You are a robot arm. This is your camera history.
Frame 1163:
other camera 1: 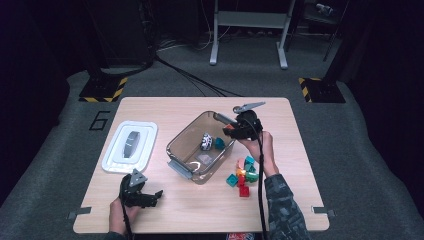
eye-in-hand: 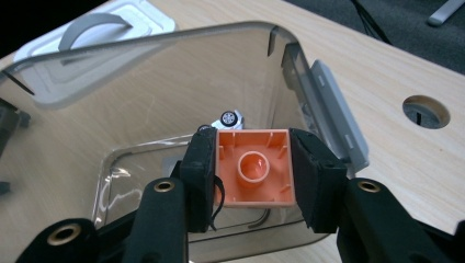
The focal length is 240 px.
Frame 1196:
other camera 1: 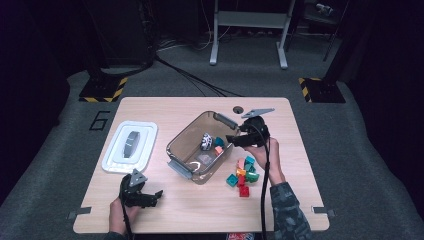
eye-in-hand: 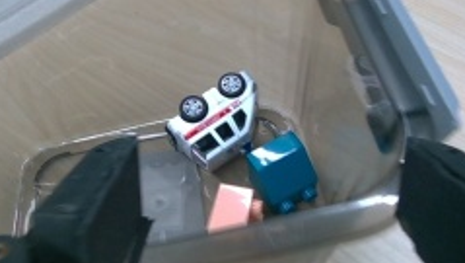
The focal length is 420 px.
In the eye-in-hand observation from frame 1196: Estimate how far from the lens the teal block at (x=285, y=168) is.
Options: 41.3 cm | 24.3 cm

24.3 cm

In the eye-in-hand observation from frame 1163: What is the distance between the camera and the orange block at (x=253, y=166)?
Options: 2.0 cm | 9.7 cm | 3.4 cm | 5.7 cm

9.7 cm

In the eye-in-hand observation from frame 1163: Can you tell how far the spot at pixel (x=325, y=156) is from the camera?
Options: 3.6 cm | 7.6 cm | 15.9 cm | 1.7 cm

7.6 cm

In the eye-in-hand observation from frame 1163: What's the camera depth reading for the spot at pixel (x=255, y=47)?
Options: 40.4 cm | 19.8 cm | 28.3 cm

19.8 cm

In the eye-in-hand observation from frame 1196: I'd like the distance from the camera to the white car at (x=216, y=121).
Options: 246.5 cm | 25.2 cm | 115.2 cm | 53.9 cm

25.2 cm

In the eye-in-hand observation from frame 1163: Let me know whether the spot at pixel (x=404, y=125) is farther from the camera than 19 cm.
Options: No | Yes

Yes

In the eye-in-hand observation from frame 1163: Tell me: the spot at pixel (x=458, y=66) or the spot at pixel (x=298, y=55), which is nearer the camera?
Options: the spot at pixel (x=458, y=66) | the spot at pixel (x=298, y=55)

the spot at pixel (x=298, y=55)

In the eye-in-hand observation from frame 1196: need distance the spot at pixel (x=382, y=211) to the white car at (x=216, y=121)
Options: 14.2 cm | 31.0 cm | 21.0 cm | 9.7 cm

14.2 cm

